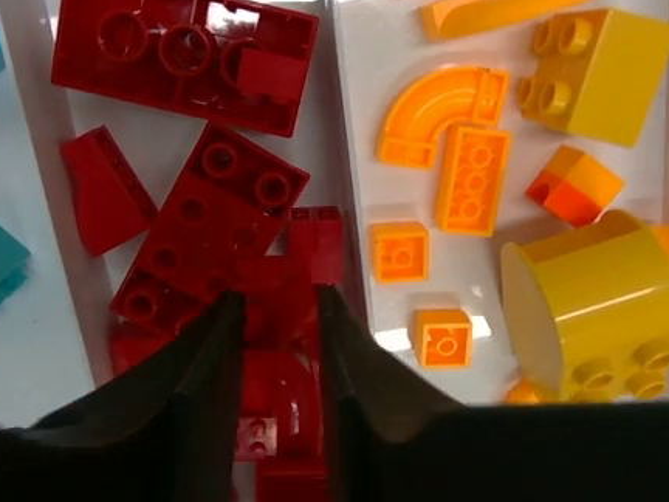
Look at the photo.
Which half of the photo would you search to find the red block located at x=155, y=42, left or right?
left
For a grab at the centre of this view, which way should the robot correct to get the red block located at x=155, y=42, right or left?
left
